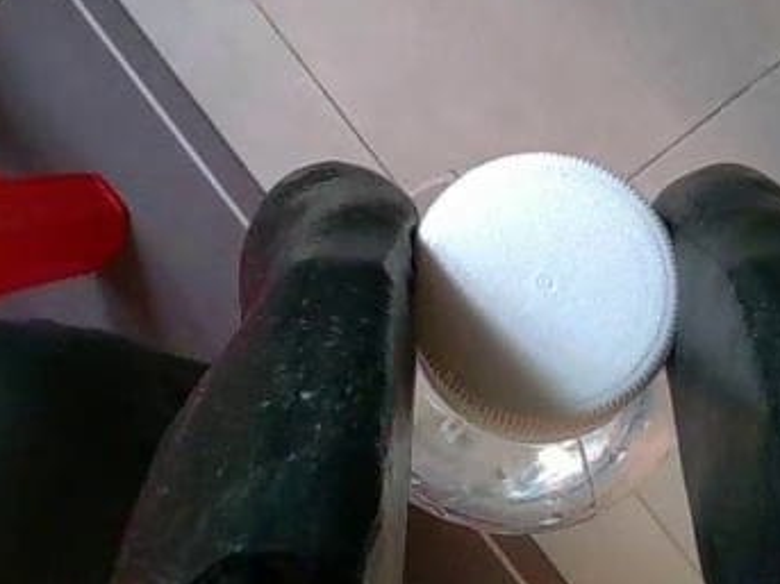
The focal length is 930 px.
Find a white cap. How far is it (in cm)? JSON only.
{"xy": [544, 262], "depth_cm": 9.0}
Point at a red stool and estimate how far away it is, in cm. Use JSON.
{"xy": [3, 248], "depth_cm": 64.9}
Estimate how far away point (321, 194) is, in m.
0.091
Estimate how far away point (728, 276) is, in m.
0.076
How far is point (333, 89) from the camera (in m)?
0.699
